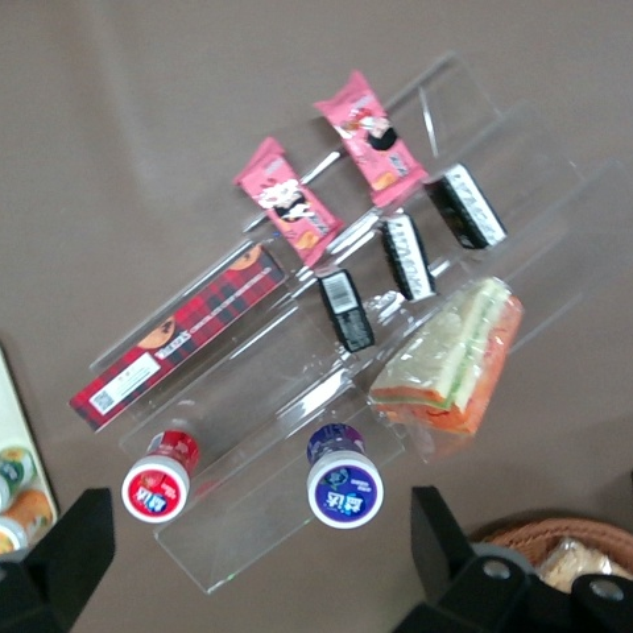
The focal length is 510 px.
- How much approach distance remains between the fingertips and the pink snack packet near 268,178?
- 14.2 inches in the pointing direction.
